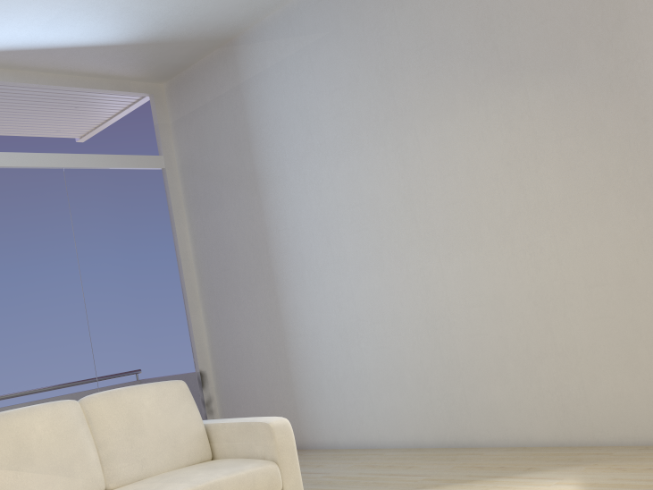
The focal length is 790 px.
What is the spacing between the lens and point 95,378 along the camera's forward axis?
22.2 ft

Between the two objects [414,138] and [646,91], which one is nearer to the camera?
[646,91]

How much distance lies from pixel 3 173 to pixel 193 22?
200 cm

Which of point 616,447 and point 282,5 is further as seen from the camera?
point 282,5

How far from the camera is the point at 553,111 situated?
15.7ft

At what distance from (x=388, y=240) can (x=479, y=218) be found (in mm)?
821

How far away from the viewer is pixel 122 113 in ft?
26.8

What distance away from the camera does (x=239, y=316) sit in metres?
7.15

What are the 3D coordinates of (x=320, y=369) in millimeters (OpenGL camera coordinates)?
(-51, -1015, -6412)

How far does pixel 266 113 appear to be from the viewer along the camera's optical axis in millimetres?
6703

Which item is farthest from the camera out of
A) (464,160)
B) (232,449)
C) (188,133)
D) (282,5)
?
(188,133)

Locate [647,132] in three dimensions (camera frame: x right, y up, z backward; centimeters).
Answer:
(176, 62, -437)

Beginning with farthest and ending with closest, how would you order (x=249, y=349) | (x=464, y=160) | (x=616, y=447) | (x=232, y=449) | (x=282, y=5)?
1. (x=249, y=349)
2. (x=282, y=5)
3. (x=464, y=160)
4. (x=616, y=447)
5. (x=232, y=449)

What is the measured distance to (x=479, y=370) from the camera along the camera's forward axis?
5.27 meters

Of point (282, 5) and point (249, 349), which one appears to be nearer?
point (282, 5)

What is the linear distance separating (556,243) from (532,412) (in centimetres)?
109

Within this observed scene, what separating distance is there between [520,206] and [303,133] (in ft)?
6.88

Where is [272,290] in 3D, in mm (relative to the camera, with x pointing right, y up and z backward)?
(-467, -388, -6797)

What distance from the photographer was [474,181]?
5.21 meters

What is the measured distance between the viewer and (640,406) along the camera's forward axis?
14.6 feet

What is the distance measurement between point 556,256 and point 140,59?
4.16 metres

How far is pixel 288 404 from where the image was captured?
6.73 meters

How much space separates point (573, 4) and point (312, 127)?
232 centimetres
